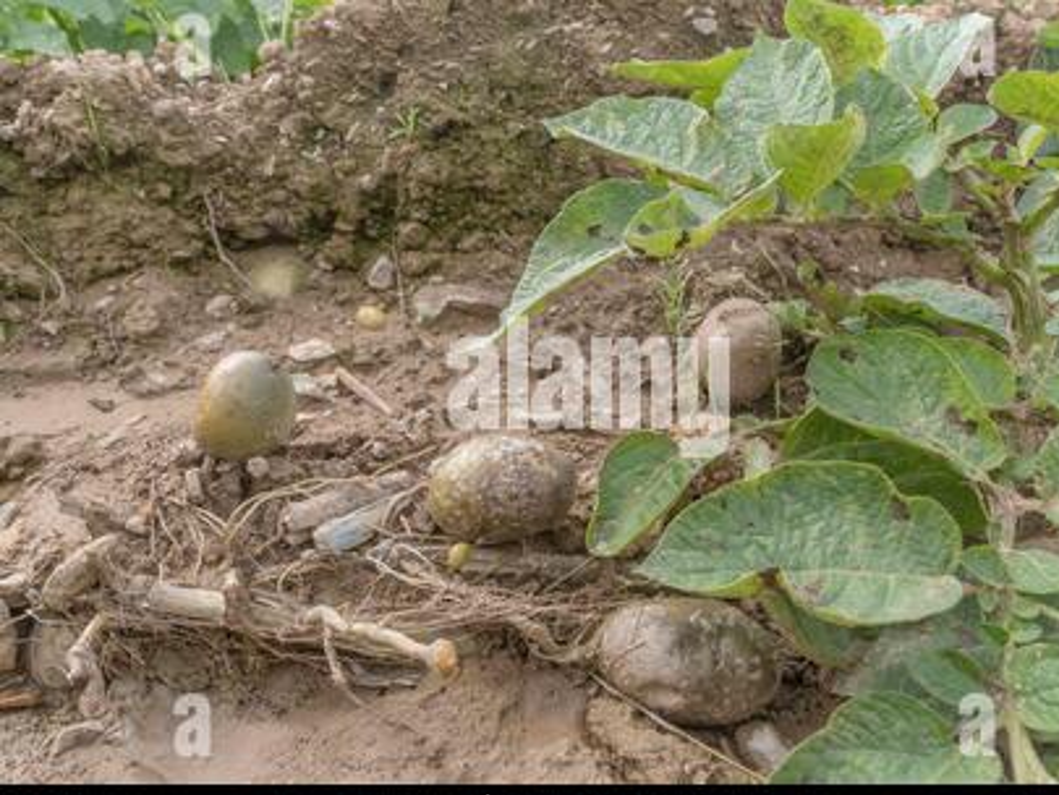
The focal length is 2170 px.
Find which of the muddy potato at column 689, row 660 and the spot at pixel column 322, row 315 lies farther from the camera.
The spot at pixel column 322, row 315 is deeper.
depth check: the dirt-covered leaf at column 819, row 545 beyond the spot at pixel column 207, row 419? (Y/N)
N.
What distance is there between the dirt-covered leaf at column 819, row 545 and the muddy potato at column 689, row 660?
I get 7.7 centimeters.
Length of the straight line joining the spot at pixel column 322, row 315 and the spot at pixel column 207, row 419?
roughly 16.6 centimeters
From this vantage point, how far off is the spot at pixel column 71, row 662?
Estimated at 86.4 centimeters.
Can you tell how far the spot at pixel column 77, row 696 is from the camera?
The camera is 88.1 centimeters from the spot at pixel column 77, row 696.
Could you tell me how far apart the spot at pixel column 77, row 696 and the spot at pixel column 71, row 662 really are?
I'd say 2.3 centimeters.
